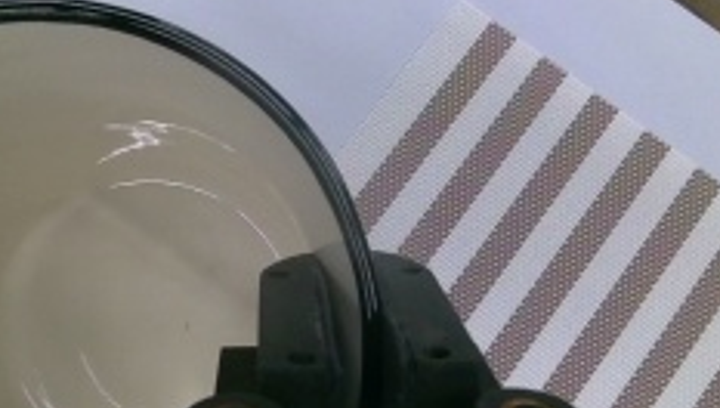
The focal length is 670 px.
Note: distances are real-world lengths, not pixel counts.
how far away is the point at (554,369) from the point at (647,180)
Answer in a sentence.
The 3D distance between the point at (647,180) and the point at (554,369) comes to 8 cm.
What's the camera depth reading for the point at (554,369)? Answer in a sentence.
The estimated depth of the point at (554,369) from the camera is 24 cm.
Please compute the straight-line distance between the point at (641,202) and the point at (539,81). Answer in a sentence.
The distance separating the point at (641,202) and the point at (539,81) is roughly 6 cm.
Check: the point at (662,316) nearer than 20 cm to camera? Reply YES or NO.
NO
